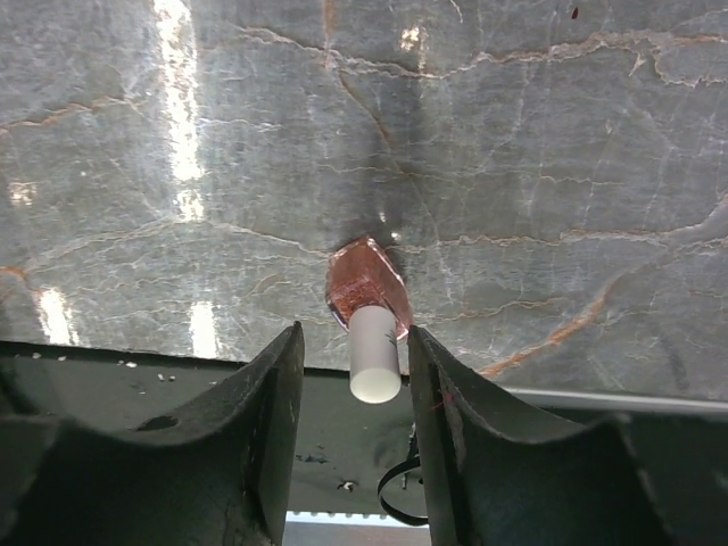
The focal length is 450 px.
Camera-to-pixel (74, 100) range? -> Approximately 0.149 meters
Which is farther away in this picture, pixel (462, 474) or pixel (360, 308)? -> Pixel (360, 308)
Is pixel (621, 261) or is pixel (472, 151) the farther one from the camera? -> Pixel (621, 261)
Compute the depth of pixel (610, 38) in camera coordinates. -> Approximately 0.143 meters
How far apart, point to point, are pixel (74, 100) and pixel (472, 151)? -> Approximately 0.139 meters
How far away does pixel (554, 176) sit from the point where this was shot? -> Approximately 0.168 meters
